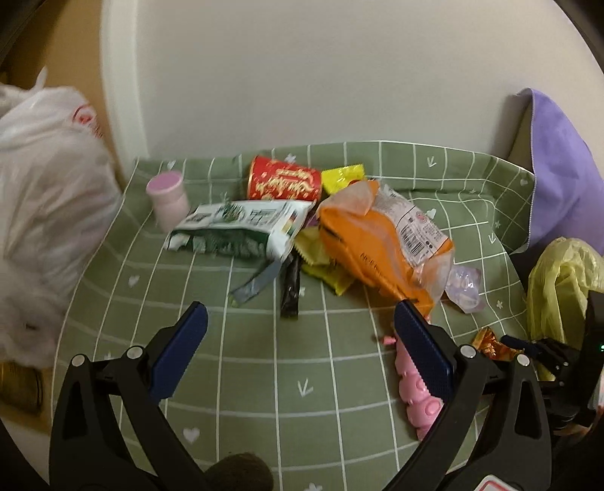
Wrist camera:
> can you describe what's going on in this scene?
a black gripper with blue pads is held over a green cloth with a white grid and little hearts on it. a pile of packets and wrappers sits on the cloth, along with a few pink items. there are plastic bags off to the left and right, and a plain pale wall behind.
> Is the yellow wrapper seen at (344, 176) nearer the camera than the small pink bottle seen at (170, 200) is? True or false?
false
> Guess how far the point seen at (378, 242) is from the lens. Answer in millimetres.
192 mm
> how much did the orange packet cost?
i can't tell what it cost from the photo.
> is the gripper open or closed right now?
it's open, with a wide gap between the two fingers.
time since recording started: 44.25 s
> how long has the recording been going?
it's been going for 44.25 s.
